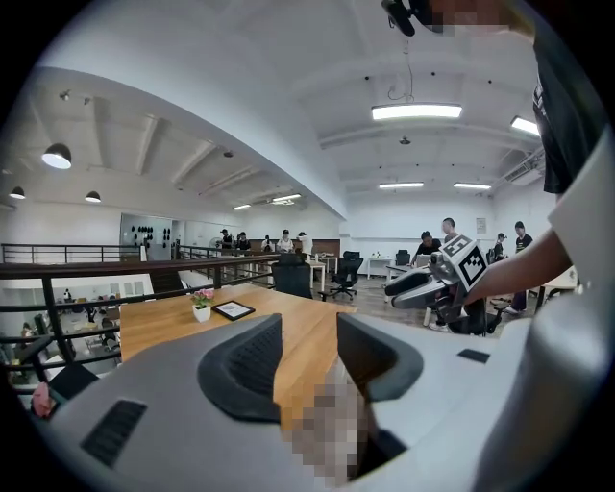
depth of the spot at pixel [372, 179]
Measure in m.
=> 4.09 metres
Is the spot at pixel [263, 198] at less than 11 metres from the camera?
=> yep
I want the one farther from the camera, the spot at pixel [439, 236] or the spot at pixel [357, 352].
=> the spot at pixel [439, 236]
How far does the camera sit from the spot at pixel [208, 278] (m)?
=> 3.47 metres
